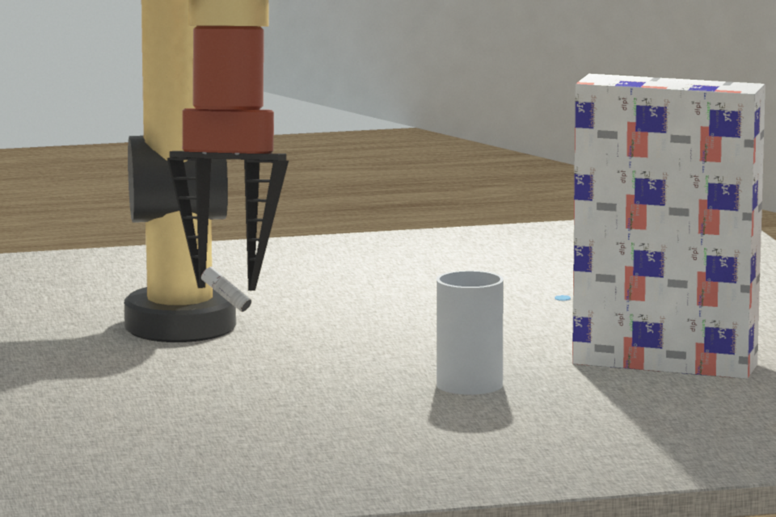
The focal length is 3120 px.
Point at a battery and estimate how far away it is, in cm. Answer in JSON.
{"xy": [226, 289], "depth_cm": 275.5}
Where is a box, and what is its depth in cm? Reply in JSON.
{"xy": [668, 224], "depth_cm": 313.0}
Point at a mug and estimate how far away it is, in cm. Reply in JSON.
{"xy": [470, 332], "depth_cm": 308.1}
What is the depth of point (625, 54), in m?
7.227
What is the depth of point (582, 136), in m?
3.135
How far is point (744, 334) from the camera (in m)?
3.134
